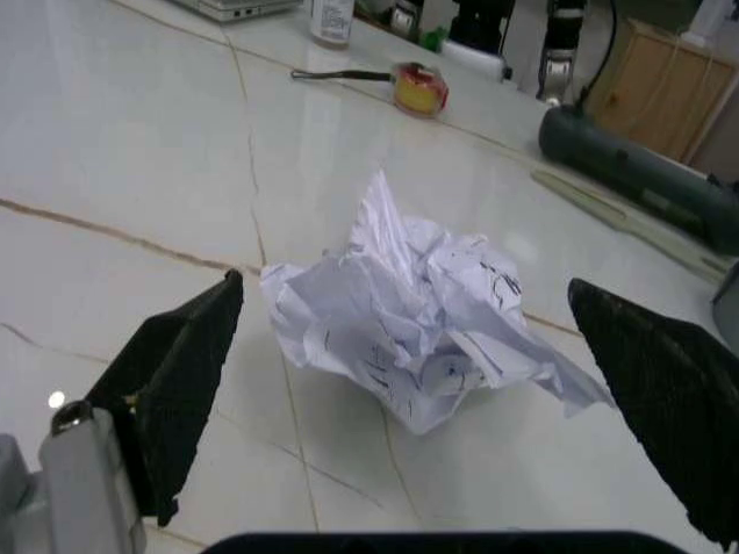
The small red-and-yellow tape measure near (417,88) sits 40cm from the camera.
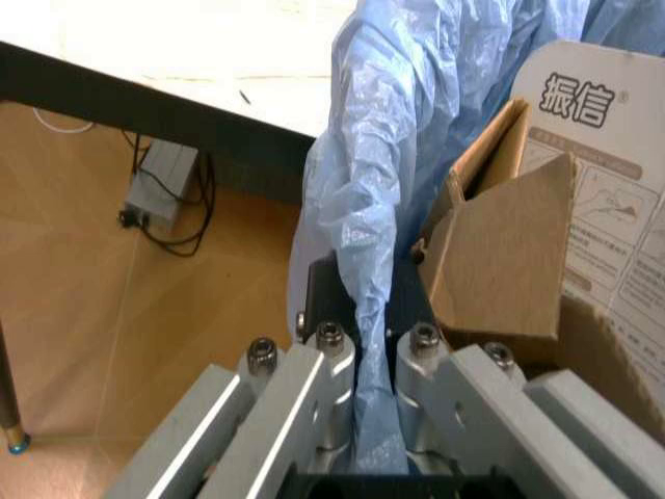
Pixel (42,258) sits 83cm from the camera.
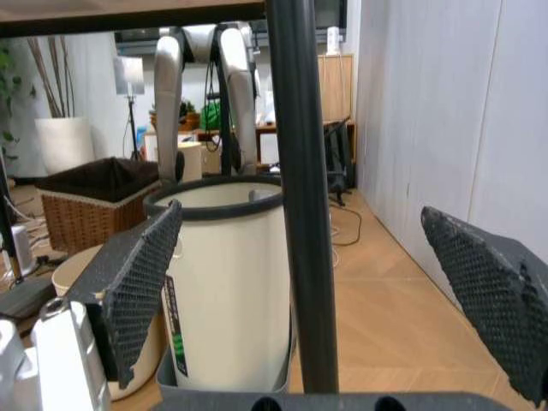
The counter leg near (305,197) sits 28cm from the camera.
